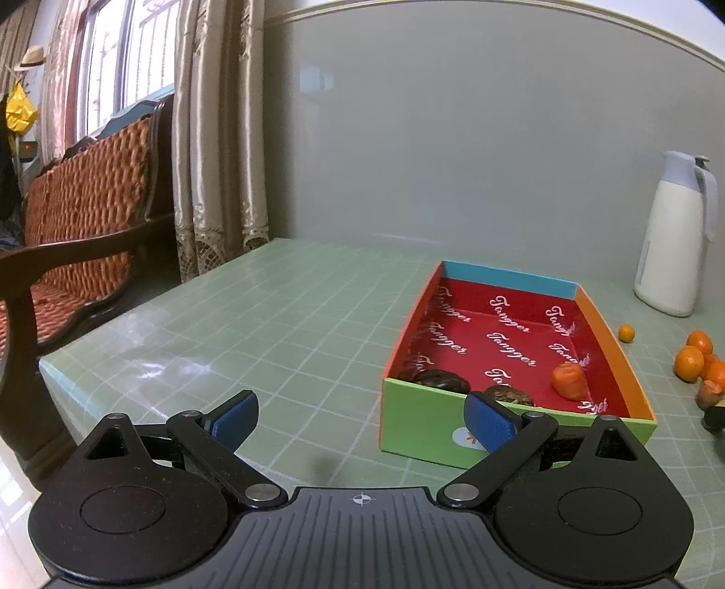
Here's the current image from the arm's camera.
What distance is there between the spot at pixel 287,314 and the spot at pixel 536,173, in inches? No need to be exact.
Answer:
~19 inches
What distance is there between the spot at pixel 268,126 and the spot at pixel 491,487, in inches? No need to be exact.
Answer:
~31 inches
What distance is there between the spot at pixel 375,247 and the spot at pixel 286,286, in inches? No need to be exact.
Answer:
~12 inches
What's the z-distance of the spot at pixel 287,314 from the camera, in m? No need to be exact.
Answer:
~0.37 metres
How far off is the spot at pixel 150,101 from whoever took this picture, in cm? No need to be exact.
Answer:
~67 centimetres
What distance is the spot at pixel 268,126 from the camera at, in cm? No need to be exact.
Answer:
~67 centimetres
